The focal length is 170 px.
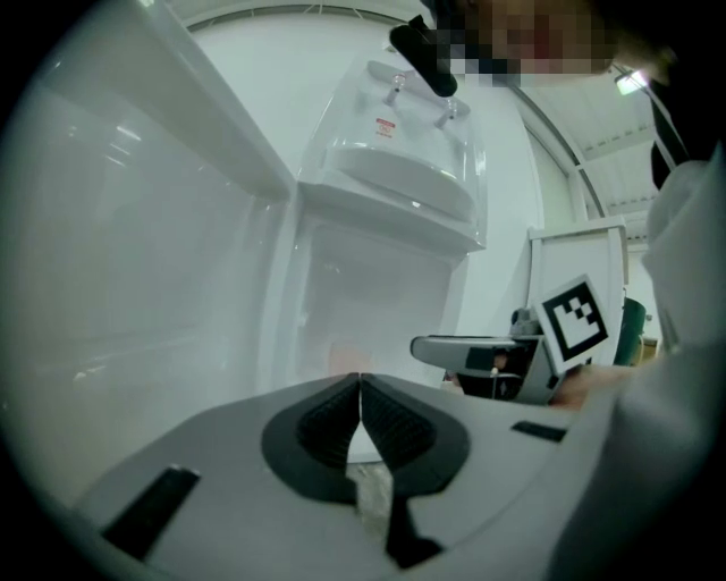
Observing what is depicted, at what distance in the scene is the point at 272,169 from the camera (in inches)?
4.85

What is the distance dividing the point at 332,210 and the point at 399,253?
0.383 ft

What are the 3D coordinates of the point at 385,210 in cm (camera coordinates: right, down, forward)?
(2.6, -10.1, 20.5)

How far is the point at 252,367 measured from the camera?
16.2 cm

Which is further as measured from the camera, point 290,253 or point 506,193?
point 506,193

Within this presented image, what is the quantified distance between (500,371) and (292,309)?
0.24 m

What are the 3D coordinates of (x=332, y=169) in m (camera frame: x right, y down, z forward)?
(-0.036, -0.139, 0.173)

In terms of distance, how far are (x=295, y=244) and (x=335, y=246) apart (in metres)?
0.06

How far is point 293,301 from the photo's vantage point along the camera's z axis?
0.706ft

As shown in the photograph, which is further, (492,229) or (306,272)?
(492,229)

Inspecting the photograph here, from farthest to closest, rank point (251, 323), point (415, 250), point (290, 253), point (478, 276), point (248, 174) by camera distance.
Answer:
point (478, 276), point (415, 250), point (290, 253), point (251, 323), point (248, 174)

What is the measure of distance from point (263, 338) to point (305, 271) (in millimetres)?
101

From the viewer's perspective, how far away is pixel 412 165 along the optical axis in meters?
0.17

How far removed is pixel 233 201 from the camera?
12.0 centimetres

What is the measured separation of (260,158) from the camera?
0.11 metres

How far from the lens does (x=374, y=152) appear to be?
0.525 feet

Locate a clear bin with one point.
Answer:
(397,149)

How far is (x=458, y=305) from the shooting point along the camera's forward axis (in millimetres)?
279
